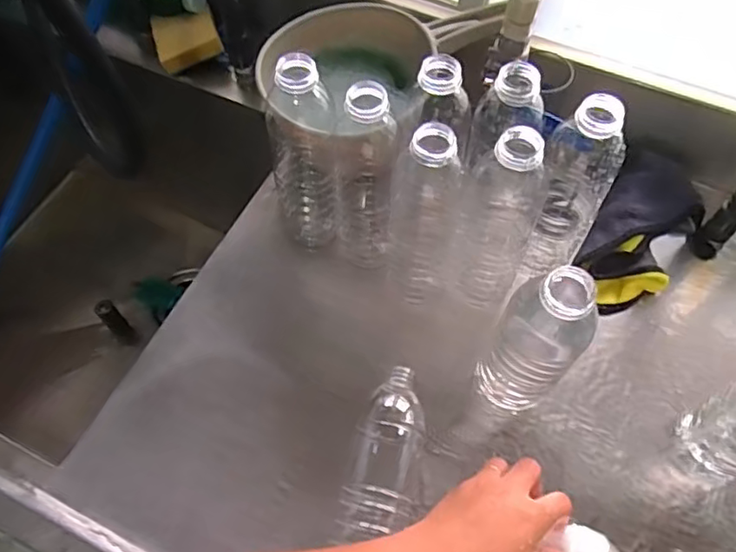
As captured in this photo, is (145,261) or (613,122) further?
(145,261)

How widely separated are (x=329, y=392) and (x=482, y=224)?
0.698ft

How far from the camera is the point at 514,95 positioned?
17.49 inches

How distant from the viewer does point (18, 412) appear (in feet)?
3.276

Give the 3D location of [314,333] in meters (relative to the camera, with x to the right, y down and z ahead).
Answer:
(-0.051, 0.055, 0.563)

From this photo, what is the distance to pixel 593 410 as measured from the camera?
0.528m

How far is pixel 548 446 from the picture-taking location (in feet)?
1.689

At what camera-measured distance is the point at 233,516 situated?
49.2 cm

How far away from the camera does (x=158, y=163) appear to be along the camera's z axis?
0.968 meters

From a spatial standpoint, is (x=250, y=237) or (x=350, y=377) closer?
(x=350, y=377)

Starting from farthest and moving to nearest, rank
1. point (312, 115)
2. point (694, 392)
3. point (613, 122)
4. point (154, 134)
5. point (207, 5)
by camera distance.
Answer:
point (154, 134) > point (207, 5) > point (694, 392) > point (312, 115) > point (613, 122)

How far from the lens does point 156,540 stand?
482 millimetres

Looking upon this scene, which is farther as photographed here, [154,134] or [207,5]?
[154,134]

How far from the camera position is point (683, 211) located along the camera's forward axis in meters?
0.602

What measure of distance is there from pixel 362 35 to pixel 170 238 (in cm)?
59.3

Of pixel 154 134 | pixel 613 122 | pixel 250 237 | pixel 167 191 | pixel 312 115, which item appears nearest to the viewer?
pixel 613 122

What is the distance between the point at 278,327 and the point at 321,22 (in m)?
0.319

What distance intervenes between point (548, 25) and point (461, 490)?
524 mm

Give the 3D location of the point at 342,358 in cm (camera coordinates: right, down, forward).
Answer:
(-2.4, 7.7, 55.5)

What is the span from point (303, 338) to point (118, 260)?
2.013 ft

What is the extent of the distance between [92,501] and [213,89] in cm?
49.6

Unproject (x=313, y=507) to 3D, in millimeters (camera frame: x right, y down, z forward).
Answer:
(-46, 194, 498)

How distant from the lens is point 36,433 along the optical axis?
1.009 metres
